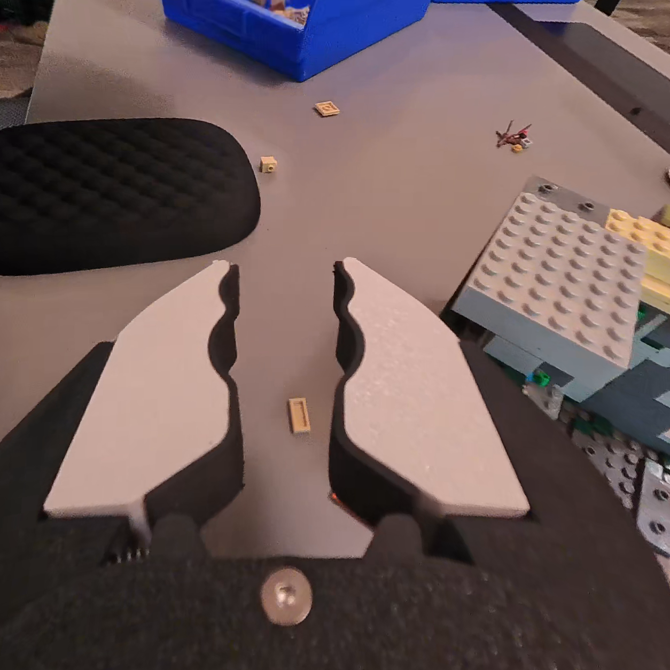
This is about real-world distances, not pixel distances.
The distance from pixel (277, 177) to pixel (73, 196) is 13.7 centimetres.
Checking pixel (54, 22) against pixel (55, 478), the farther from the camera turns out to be pixel (54, 22).
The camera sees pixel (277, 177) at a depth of 30.2 centimetres.
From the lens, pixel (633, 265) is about 16.2 centimetres away.
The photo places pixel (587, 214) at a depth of 17.7 centimetres.
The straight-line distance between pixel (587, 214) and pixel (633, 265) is 2.8 centimetres.
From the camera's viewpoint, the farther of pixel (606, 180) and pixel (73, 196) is pixel (606, 180).
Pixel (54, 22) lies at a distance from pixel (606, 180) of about 53.4 centimetres.
